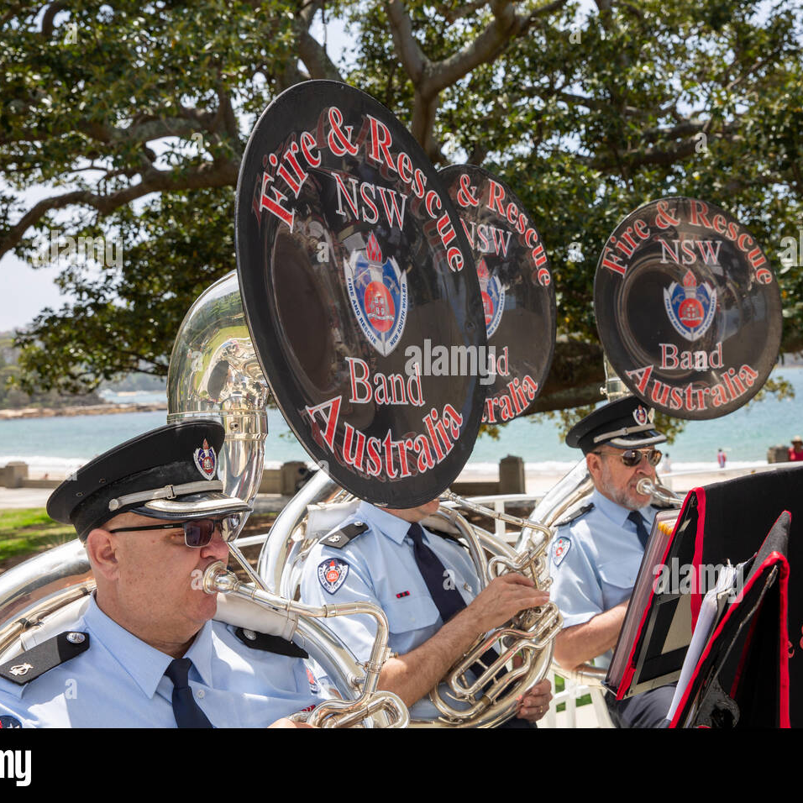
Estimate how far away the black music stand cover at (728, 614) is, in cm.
171.0
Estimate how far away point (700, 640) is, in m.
1.664
